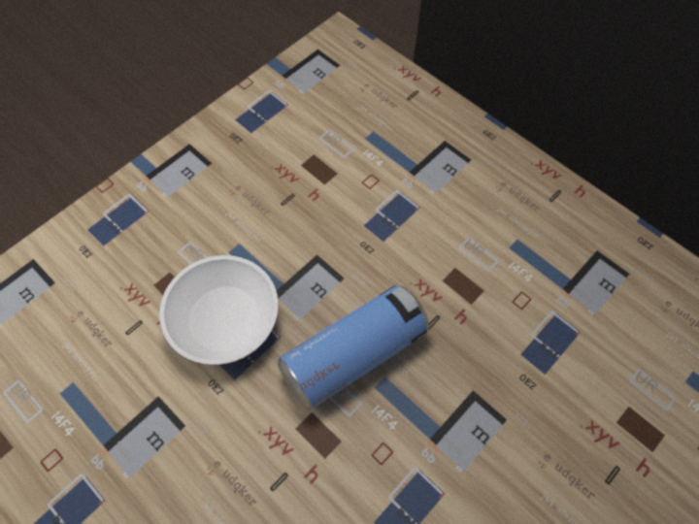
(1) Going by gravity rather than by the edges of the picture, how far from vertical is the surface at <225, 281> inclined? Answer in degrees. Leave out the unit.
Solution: 43
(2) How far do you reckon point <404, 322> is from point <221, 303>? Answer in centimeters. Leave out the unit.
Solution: 17.9
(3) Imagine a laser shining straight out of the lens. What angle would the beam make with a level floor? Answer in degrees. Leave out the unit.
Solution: 63
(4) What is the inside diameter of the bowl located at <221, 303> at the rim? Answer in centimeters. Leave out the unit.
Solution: 10.0
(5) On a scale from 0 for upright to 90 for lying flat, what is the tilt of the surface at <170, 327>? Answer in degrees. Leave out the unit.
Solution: 26
